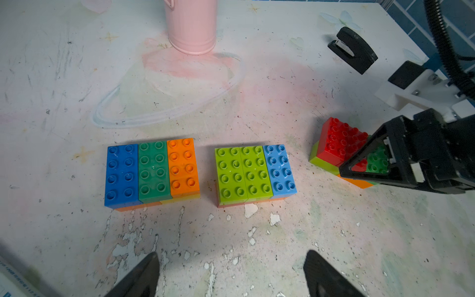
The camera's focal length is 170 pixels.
the blue-green-orange block at pixel column 151, row 169 depth along approach from the jaw tips: 10cm
the lime-lime-light-blue block at pixel column 253, row 172 depth along approach from the jaw tips: 11cm
the blue-green-orange block at pixel column 151, row 169 left/right from fingers: left: 9cm
the lime-lime-light-blue block at pixel column 253, row 172 left/right of gripper: right
